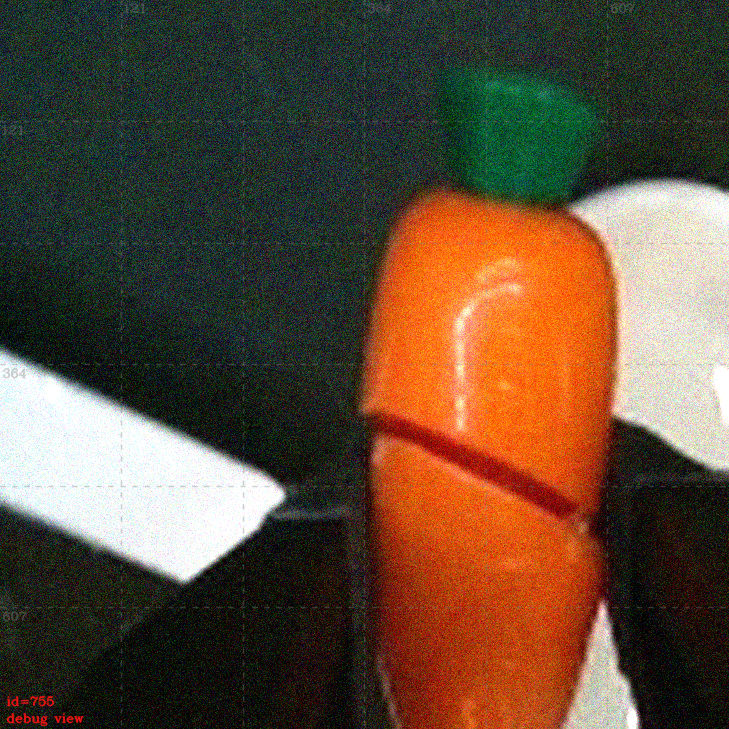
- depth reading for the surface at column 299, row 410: 0.226m
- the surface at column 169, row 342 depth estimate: 0.225m
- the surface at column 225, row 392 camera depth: 0.226m
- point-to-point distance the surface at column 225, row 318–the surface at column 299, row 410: 0.023m
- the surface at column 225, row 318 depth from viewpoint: 0.223m
